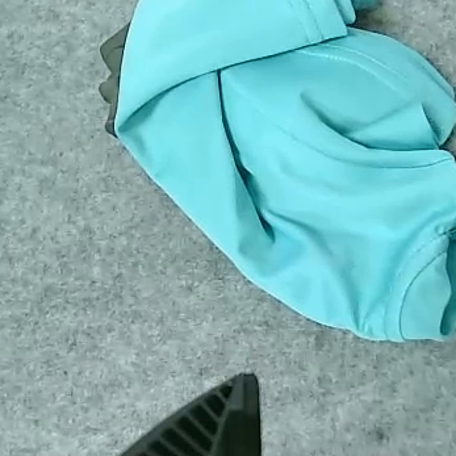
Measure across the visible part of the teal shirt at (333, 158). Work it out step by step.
True size ≈ 16.0 cm
Endpoints: (134, 158), (452, 158)
Size in pixels = 452 - 134 = 318 px
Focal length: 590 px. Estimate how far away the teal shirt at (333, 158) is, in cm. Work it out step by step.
Depth = focal length · true size / size in pixels = 590 · 16.0 / 318 = 29.7 cm
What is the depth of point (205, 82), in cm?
28.4
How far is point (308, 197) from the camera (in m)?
0.280
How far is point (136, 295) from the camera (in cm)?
32.9
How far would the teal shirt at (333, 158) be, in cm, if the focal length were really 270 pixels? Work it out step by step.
Depth = focal length · true size / size in pixels = 270 · 16.0 / 318 = 13.6 cm
